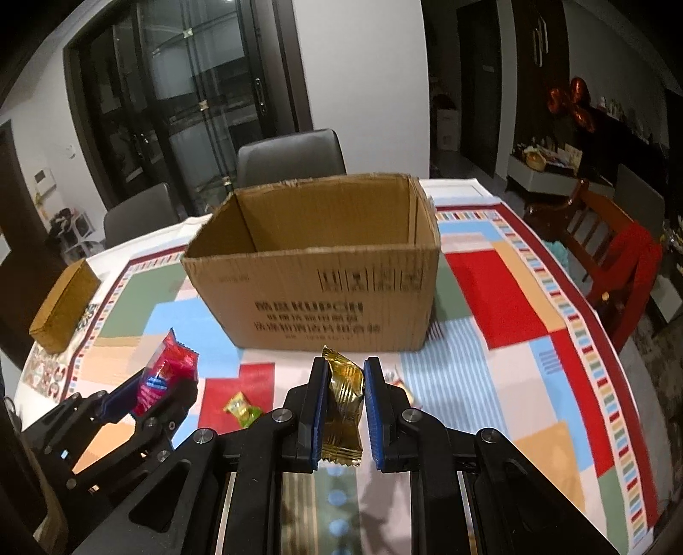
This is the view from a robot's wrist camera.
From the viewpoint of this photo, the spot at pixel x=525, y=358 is 0.254 m away.
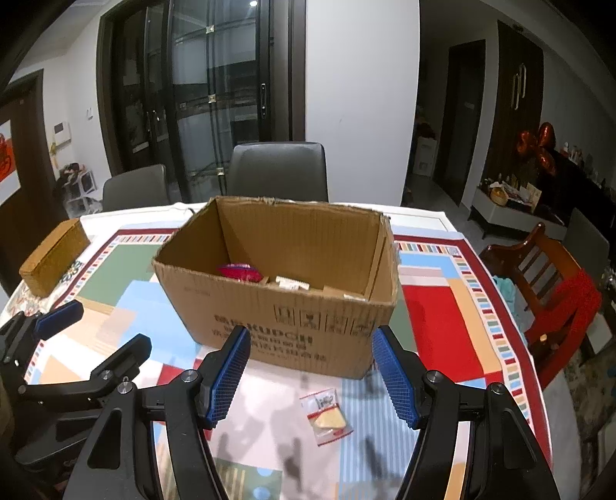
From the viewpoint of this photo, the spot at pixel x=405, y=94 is 0.931 m away.
